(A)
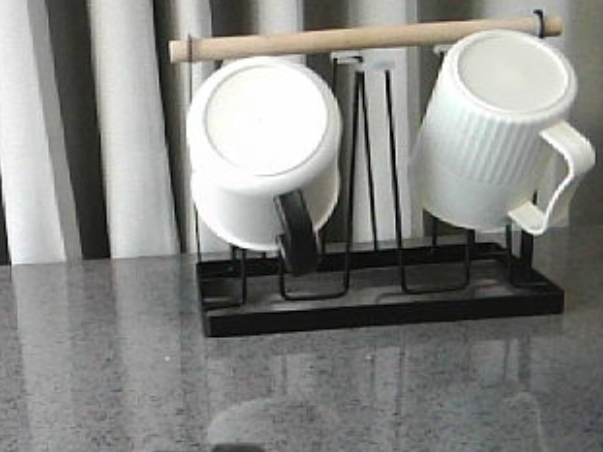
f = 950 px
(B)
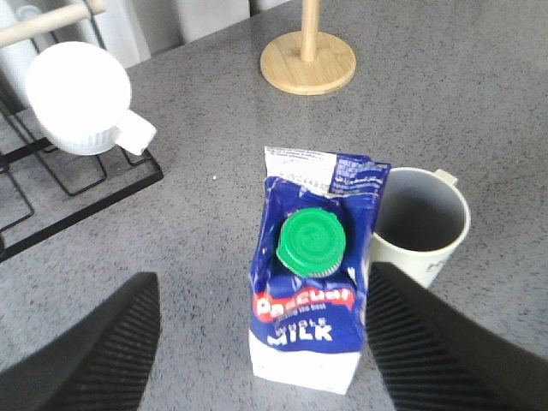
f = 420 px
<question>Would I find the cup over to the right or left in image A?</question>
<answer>Right</answer>
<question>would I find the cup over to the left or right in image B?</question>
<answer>Left</answer>
